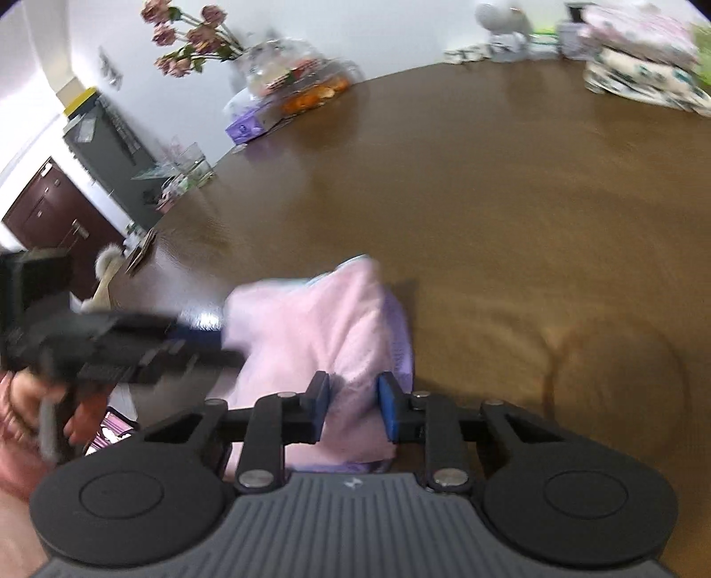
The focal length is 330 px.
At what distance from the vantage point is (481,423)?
8.5 centimetres

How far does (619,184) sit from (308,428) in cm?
25.4

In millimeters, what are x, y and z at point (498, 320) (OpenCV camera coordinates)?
(77, 11, 169)

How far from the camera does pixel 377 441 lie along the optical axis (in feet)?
0.444

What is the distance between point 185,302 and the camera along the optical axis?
14.98 inches

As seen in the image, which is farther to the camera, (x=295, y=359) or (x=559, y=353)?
(x=295, y=359)

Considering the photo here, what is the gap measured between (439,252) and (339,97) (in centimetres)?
65.4

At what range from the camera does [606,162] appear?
7.54 inches

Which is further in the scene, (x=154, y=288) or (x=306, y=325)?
(x=154, y=288)

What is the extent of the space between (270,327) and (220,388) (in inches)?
3.54

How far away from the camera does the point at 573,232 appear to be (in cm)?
17.5

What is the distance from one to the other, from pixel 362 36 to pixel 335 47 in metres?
0.097

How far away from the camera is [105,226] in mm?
3188

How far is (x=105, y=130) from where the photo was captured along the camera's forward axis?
80.76 inches

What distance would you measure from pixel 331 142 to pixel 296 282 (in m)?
0.306

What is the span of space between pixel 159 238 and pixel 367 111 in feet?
1.802

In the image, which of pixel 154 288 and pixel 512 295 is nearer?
pixel 512 295

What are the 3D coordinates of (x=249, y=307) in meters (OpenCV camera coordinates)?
(-0.075, 0.005, 0.223)

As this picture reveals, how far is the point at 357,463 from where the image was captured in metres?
0.131

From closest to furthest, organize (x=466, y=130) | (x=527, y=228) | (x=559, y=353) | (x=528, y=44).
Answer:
(x=559, y=353), (x=527, y=228), (x=466, y=130), (x=528, y=44)

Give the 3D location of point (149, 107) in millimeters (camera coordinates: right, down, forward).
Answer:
(-1398, -1299, 1628)

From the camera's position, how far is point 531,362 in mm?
145

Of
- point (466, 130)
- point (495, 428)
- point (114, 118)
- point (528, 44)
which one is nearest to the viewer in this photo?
point (495, 428)
